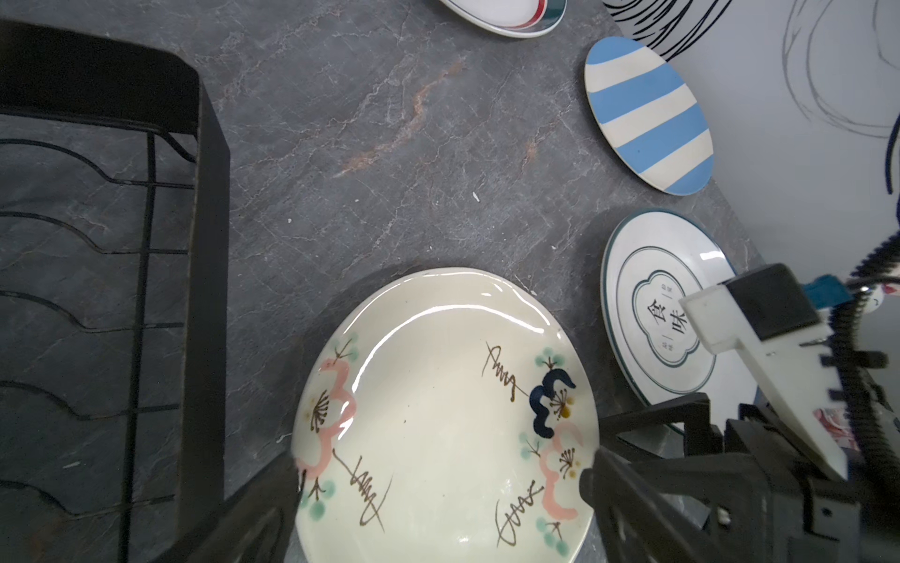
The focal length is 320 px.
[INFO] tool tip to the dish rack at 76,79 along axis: 10.6 centimetres
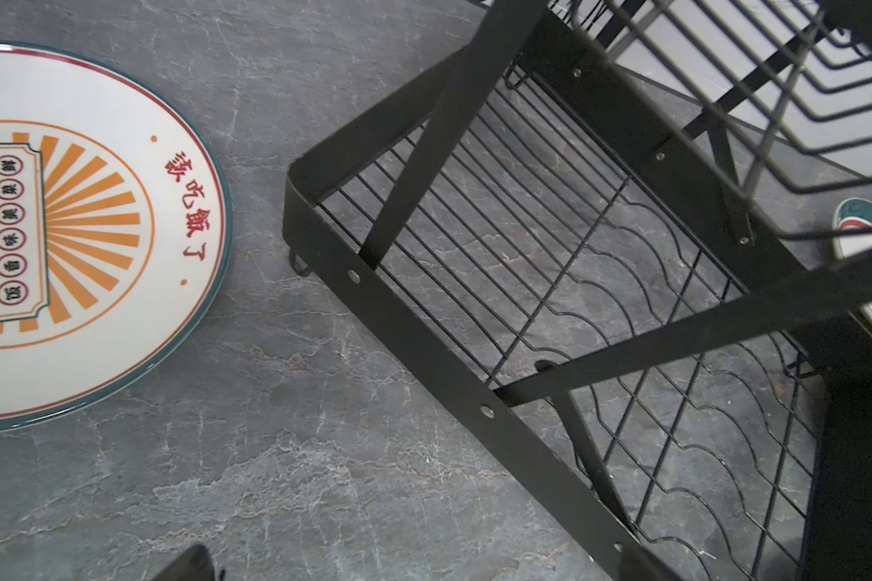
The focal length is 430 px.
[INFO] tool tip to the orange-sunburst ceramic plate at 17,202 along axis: 17.4 centimetres
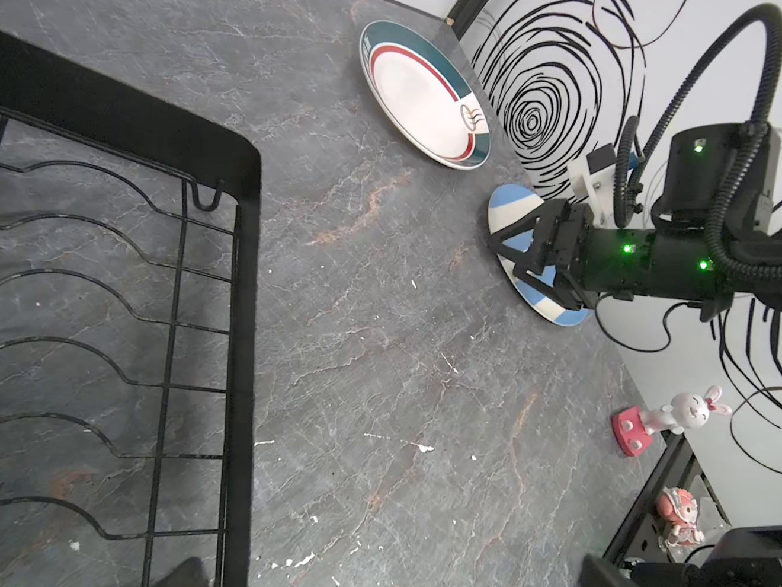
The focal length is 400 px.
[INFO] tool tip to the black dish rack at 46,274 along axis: 15.4 centimetres
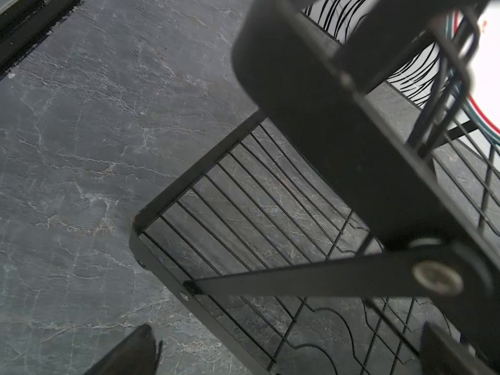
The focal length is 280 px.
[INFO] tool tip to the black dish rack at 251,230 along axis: 17.9 centimetres
